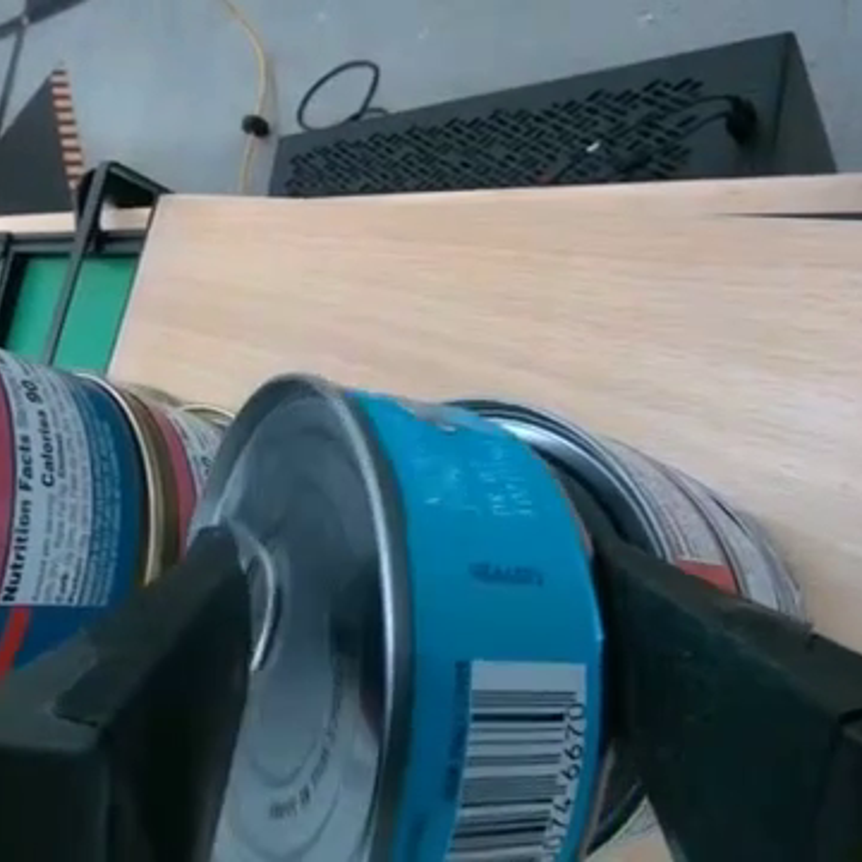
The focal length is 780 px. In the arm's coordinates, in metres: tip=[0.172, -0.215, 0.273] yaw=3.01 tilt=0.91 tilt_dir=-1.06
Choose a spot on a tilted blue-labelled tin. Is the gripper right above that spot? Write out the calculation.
Tilted blue-labelled tin: at (413, 635)
Spot straight below the gripper: (427, 568)
Offset right in the image ≈ 0.012 m
Offset up in the image ≈ -0.012 m
Image right, in the arm's axes = (cos(yaw), sin(yaw)) = (cos(3.01), sin(3.01)) = (-0.991, 0.131)
Image up, in the arm's axes = (-sin(yaw), cos(yaw)) = (-0.131, -0.991)
Move = offset right × image right + offset up × image up = 0.012 × (-0.991, 0.131) + (-0.012) × (-0.131, -0.991) = (-0.010, 0.013) m
Goal = tip + move = (0.172, -0.215) + (-0.010, 0.013) = (0.162, -0.202) m
Distance to move = √((-0.010)² + 0.013²) = 0.016 m
Lined up (within 0.02 m)? 0.016 < 0.02, so yes
